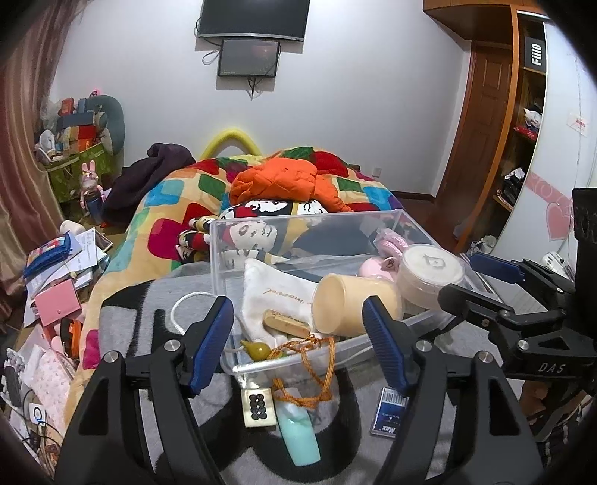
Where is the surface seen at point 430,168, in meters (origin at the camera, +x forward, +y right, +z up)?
(2.131, 1.446, 0.792)

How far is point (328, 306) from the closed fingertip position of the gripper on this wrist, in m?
0.064

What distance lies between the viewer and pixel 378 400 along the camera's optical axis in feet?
0.538

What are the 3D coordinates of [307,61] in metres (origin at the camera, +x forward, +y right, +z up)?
(1.289, 0.060, 1.304)

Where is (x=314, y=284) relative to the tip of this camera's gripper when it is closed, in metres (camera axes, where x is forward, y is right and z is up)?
(0.121, 0.018, -0.014)

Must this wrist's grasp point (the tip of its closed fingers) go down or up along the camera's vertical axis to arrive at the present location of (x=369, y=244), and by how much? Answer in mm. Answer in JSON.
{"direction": "up", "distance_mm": 29}

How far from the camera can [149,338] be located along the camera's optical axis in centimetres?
17.8

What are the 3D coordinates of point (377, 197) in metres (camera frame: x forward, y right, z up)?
(0.796, 0.288, 0.161)

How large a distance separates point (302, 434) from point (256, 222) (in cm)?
20.7

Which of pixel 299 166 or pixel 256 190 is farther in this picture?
pixel 299 166

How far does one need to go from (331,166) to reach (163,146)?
2.227ft

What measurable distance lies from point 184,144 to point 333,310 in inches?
68.23

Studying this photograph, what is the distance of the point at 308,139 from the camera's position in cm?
169.6

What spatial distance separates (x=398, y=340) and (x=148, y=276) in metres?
0.497

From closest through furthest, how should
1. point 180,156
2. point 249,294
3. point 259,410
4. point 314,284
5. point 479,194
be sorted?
point 259,410 < point 249,294 < point 314,284 < point 180,156 < point 479,194

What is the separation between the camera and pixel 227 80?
1.256 m

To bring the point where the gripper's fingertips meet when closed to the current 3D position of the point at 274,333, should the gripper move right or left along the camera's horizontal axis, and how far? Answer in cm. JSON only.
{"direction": "left", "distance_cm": 2.0}

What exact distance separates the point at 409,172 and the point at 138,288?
2.451 metres

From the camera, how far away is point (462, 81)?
4.786ft

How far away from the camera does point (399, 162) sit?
79.47 inches

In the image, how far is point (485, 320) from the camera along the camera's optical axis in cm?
9.1

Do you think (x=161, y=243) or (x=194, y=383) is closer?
(x=194, y=383)

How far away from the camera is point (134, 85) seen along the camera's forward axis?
3.377 ft

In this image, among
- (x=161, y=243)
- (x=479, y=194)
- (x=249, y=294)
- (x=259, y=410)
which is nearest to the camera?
(x=259, y=410)

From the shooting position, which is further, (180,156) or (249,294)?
(180,156)

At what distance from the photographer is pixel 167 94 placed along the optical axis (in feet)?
3.871

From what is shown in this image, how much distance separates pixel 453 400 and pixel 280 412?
18.4 centimetres
